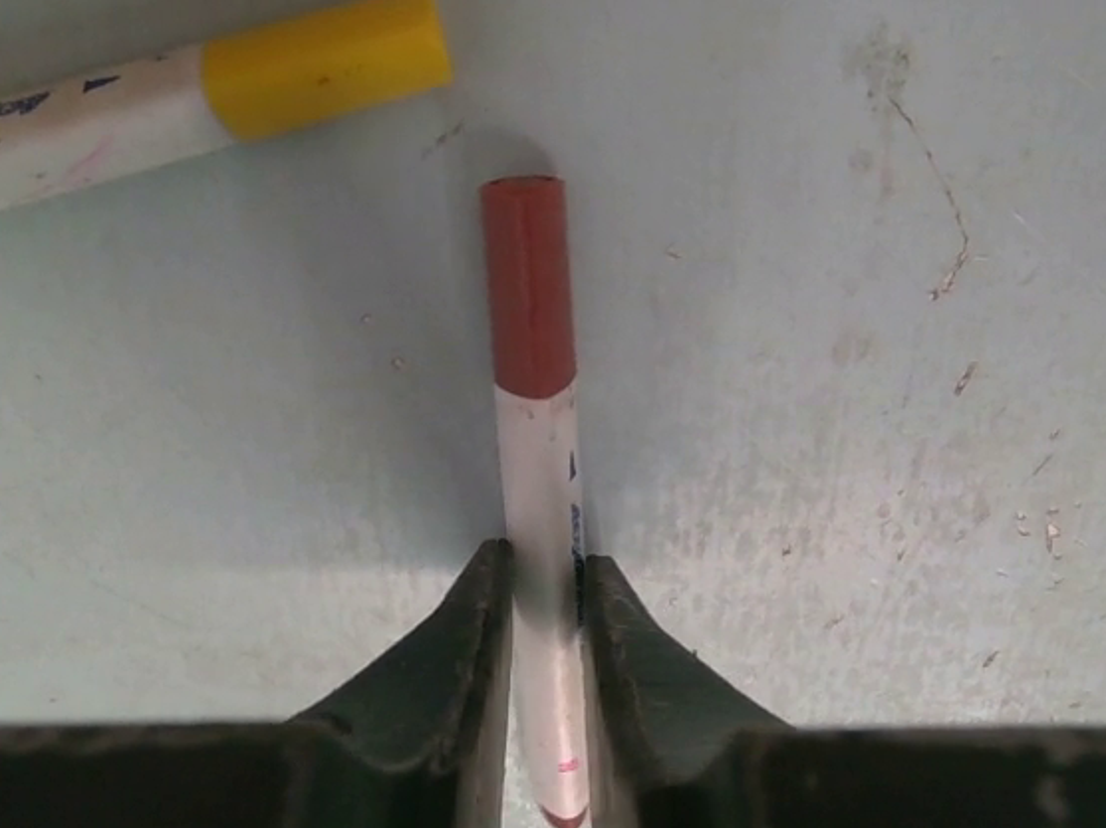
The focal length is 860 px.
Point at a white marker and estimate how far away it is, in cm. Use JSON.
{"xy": [519, 199], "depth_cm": 11.8}
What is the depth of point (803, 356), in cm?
13.9
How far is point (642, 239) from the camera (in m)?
0.129
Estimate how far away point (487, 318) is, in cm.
13.2
